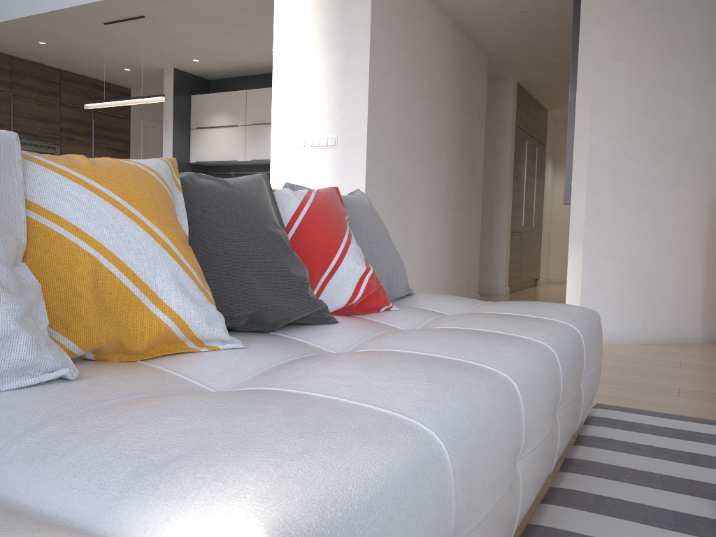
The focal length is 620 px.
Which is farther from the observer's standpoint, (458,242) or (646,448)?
(458,242)

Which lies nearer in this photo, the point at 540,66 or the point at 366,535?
the point at 366,535

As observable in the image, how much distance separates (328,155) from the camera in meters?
4.10

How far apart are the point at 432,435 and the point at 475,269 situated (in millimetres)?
5425

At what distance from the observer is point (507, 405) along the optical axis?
113 centimetres

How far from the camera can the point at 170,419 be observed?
75 cm

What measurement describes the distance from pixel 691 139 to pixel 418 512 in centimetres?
418

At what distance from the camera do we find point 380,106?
4.11m

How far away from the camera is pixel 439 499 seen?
801 mm

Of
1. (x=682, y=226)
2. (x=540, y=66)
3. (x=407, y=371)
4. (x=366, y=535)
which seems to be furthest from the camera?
(x=540, y=66)

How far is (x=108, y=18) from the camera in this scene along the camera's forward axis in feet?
18.0

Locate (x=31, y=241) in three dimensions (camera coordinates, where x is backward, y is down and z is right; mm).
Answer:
(-1040, -45, -547)

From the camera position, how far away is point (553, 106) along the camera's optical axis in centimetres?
851

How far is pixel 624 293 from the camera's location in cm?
406

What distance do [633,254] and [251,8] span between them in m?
3.55

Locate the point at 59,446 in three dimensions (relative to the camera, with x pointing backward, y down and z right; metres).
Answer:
(-0.70, 0.20, -0.34)

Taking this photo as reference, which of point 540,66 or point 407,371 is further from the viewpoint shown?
point 540,66

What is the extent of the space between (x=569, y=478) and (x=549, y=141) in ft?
26.2

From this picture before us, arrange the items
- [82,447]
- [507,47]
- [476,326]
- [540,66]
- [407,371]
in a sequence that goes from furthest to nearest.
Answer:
[540,66] → [507,47] → [476,326] → [407,371] → [82,447]

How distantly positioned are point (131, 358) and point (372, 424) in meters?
0.53

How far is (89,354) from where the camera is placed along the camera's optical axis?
1079mm

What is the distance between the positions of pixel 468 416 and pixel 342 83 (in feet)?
11.1

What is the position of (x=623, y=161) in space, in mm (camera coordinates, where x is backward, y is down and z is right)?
(-3990, -691, 1708)
